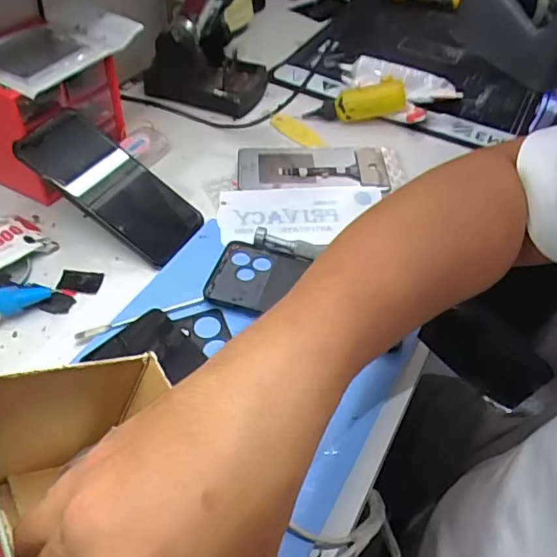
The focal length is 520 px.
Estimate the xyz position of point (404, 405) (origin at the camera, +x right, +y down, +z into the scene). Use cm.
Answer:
(9.6, 9.7, 39.7)

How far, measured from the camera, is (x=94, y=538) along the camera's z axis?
18.2 cm

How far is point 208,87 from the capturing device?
0.684 meters

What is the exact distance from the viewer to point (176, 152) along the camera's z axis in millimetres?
608

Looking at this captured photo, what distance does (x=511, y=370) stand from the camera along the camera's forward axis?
0.415 m

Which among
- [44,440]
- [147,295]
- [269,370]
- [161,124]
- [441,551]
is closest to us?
[269,370]

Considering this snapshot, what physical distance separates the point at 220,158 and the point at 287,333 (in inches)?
16.38

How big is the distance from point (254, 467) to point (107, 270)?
12.81 inches

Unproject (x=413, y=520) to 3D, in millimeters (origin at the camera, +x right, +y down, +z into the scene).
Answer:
(141, 253, 541)

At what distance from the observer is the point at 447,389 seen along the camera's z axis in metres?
0.604

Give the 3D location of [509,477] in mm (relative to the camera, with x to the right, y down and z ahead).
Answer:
(163, 140, 366)

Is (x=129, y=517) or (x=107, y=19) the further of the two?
(x=107, y=19)

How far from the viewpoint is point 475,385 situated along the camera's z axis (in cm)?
41.0

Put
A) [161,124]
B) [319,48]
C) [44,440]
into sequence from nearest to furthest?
[44,440]
[161,124]
[319,48]

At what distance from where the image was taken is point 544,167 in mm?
304

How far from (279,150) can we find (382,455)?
1.188 ft

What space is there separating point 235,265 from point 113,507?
298mm

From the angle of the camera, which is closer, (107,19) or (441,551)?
(441,551)

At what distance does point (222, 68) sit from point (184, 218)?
0.302m

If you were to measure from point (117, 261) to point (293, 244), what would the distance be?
0.540ft

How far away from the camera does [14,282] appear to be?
1.485ft

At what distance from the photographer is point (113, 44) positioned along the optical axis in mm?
535

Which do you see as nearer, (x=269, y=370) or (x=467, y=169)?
(x=269, y=370)
